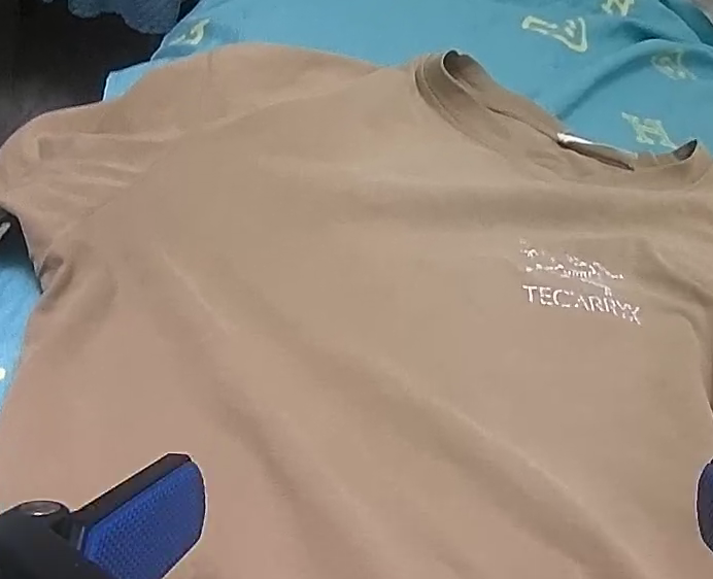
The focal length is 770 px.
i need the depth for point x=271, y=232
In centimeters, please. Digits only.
33.6
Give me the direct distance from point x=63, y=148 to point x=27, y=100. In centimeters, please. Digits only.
79.5
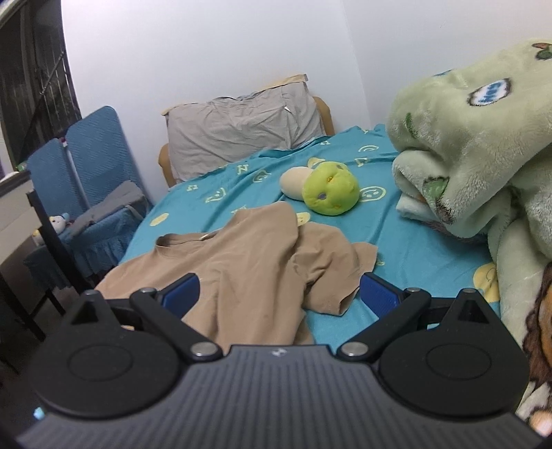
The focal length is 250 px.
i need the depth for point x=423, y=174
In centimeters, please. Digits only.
31.8
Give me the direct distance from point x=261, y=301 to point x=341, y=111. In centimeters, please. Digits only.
116.3
